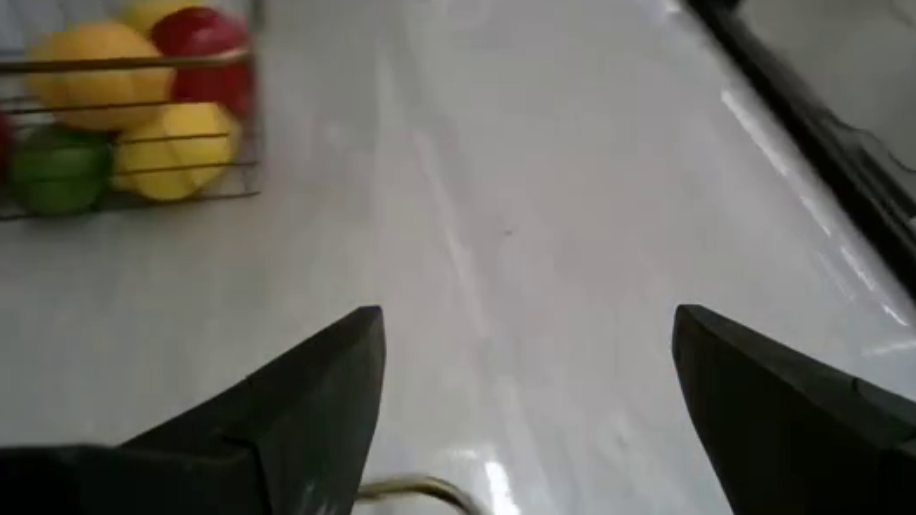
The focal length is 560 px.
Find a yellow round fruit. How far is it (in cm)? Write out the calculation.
Pixel: (175, 152)
Endpoints: (176, 105), (176, 199)
Apparent span = 199 − 105 = 94 px
Physical span ≈ 5.5 cm
Depth = focal length × physical span / apparent span = 560 × 5.5 / 94 = 32.8 cm
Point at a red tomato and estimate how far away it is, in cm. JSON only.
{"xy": [197, 32], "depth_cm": 35.0}
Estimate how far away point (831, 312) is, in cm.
36.6
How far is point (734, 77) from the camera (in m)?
0.517
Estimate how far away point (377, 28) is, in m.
0.487
